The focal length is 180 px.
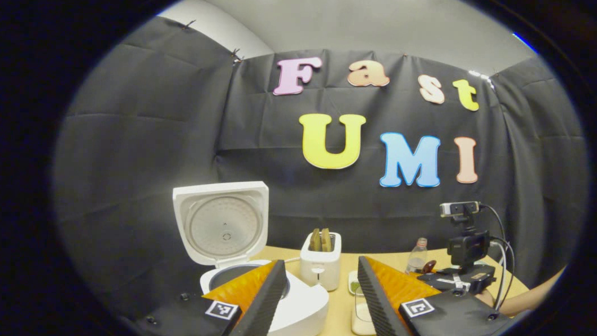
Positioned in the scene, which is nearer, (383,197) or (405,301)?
(405,301)

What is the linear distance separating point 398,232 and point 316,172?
23.40 inches

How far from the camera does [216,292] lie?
0.08m

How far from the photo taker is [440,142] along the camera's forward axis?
78.6 centimetres

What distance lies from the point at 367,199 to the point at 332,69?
926 millimetres

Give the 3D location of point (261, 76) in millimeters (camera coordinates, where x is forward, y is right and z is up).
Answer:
(1087, -274, 722)

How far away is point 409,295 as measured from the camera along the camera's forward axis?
6.5 cm

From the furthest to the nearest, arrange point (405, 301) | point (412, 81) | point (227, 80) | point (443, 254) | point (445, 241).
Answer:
1. point (227, 80)
2. point (412, 81)
3. point (445, 241)
4. point (443, 254)
5. point (405, 301)

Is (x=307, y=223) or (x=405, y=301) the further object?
(x=307, y=223)

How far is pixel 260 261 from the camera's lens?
17.28 inches

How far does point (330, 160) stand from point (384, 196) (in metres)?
0.36

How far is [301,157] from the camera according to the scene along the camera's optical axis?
0.97 metres

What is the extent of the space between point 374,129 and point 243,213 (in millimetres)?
812

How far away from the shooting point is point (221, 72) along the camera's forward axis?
1.04 m

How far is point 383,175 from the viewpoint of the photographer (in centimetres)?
86.6

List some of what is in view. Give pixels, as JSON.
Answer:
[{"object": "spoon", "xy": [428, 266]}, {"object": "white rice cooker", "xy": [295, 310]}]

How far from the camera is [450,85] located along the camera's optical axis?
2.489 ft

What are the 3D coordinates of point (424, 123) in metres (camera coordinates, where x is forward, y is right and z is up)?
(0.820, 0.706, 0.312)
